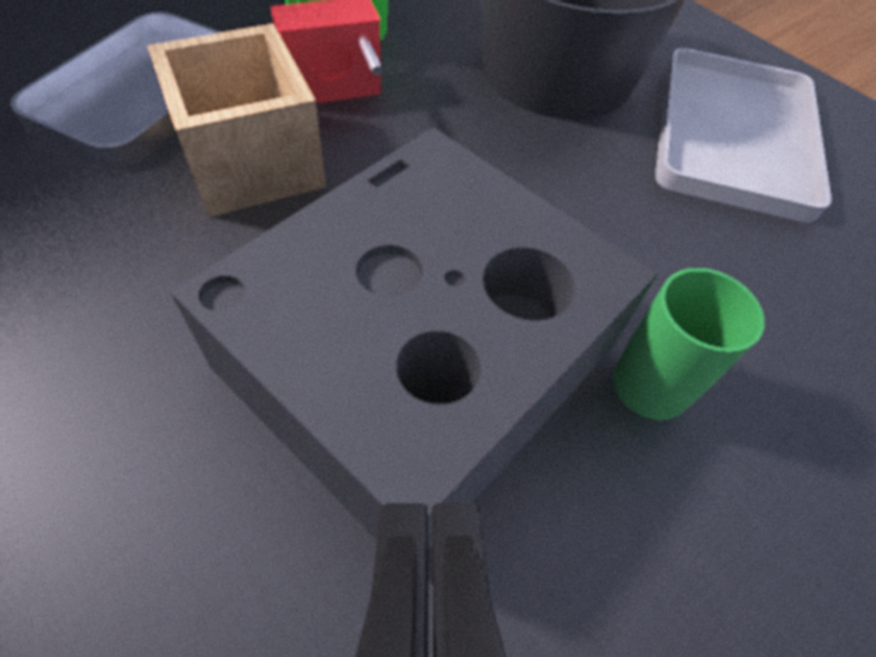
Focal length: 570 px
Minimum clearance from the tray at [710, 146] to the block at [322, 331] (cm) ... 15.1
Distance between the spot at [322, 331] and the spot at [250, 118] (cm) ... 16.5
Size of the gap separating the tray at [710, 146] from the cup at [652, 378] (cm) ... 15.2
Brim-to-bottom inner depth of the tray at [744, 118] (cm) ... 1.3
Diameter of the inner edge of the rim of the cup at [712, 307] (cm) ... 4.6
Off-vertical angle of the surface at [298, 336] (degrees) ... 90
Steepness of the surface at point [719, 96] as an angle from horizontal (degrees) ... 0
